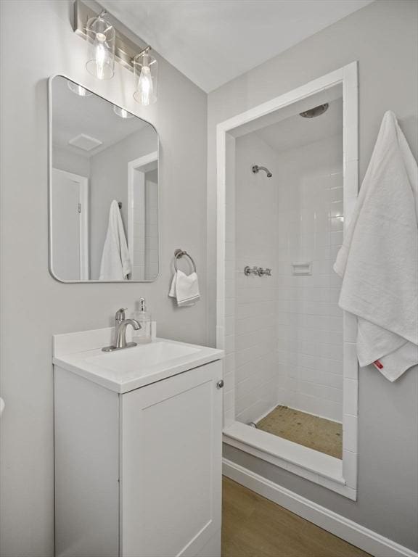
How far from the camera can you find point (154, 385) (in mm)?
970

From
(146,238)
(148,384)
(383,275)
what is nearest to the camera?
(148,384)

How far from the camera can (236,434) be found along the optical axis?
71.6 inches

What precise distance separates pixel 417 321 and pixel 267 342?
160 centimetres

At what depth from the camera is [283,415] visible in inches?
104

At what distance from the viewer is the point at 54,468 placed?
47.2 inches

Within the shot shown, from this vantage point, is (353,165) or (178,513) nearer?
(178,513)

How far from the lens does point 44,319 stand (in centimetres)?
118

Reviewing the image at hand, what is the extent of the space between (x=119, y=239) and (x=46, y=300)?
46 cm

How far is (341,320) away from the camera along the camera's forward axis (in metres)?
2.49

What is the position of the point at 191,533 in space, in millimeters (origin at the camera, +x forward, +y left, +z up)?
(1124, 69, -984)

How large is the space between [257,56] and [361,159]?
0.92 m

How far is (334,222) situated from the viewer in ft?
8.32

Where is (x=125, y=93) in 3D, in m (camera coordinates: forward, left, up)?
(1.49, 0.43, 0.95)

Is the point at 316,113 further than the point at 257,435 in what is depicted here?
Yes

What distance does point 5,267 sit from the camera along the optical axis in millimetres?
1072

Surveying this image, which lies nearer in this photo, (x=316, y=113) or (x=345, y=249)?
(x=345, y=249)

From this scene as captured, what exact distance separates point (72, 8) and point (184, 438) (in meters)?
1.84

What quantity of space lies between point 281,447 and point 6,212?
5.90 feet

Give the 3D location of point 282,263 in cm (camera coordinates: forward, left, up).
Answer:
(284, -72, 15)

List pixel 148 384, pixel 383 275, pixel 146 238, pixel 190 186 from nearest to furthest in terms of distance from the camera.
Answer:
pixel 148 384 < pixel 383 275 < pixel 146 238 < pixel 190 186

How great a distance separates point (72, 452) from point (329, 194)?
256 centimetres

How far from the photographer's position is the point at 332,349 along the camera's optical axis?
253cm
